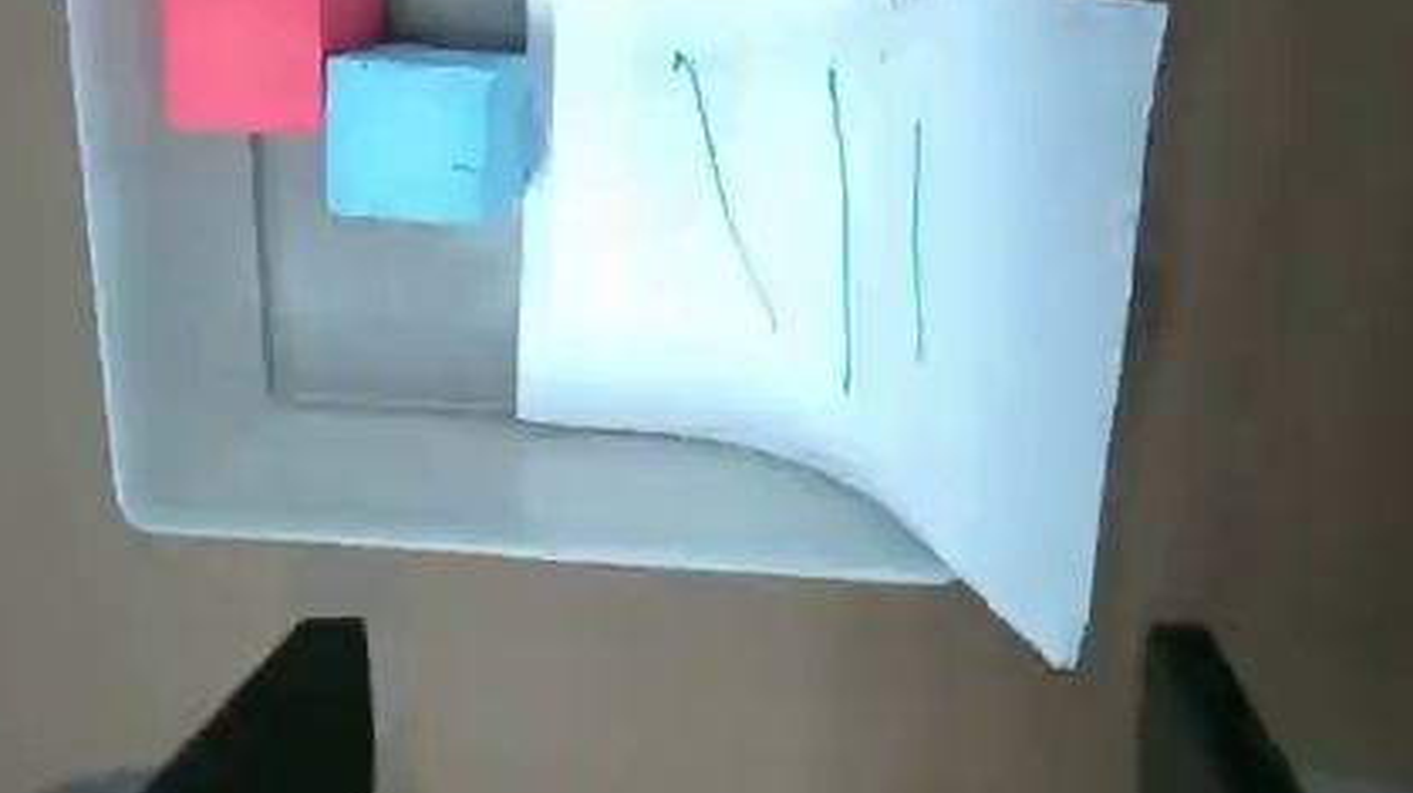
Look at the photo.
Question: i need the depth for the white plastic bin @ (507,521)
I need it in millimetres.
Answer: 497 mm, roughly.

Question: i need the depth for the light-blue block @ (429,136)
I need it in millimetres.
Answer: 489 mm, roughly.

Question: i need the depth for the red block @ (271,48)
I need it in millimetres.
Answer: 481 mm, roughly.

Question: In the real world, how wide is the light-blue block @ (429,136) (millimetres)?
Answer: Close to 76 mm.

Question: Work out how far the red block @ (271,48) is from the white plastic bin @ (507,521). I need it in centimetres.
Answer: approx 20 cm

